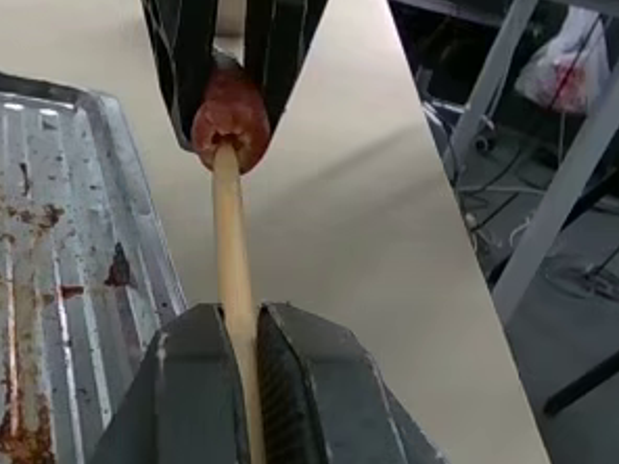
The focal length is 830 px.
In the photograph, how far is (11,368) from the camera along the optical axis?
178mm

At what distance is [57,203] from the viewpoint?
9.85 inches

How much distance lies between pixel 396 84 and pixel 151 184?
0.23 metres

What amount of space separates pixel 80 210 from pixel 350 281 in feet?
0.28

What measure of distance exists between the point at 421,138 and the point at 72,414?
27.1cm

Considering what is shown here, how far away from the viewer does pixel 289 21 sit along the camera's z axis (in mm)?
159

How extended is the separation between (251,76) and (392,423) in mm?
103

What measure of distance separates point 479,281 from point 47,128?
0.532 feet

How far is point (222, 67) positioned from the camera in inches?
6.31

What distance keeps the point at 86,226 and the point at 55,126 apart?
0.07 m

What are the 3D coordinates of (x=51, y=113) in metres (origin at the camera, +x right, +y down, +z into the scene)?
(-0.097, -0.045, 0.302)

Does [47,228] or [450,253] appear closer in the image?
[47,228]

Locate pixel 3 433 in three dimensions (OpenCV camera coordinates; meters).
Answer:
(-0.063, 0.042, 0.161)

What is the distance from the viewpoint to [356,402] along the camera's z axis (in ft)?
0.24

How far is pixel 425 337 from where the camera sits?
248 mm

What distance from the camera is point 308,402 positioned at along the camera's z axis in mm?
73

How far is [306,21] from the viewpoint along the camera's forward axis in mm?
160

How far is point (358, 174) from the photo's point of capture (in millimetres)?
346

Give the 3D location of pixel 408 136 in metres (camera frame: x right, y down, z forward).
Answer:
(0.045, -0.045, 0.407)
